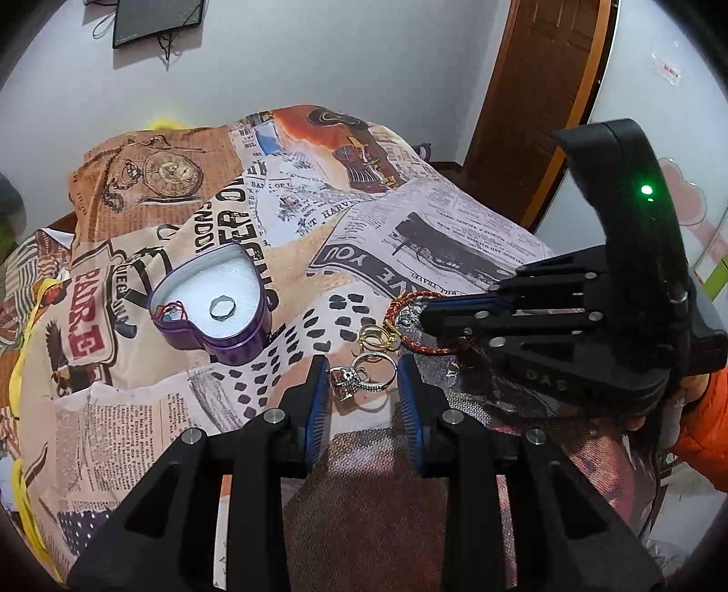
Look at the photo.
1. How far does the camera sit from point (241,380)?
roughly 17.9 centimetres
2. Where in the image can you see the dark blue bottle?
not visible
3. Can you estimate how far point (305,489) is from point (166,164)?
roughly 56.7 centimetres
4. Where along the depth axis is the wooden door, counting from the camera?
roughly 118.5 centimetres
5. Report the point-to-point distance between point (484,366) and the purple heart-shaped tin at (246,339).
roughly 15.6 centimetres
